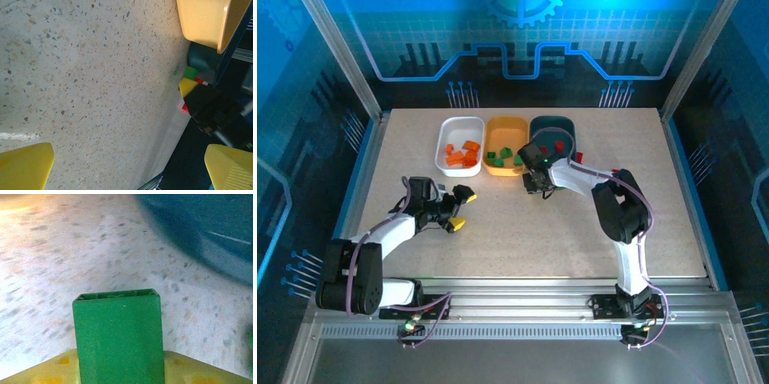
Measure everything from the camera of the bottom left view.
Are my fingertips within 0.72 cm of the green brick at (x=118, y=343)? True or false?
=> false
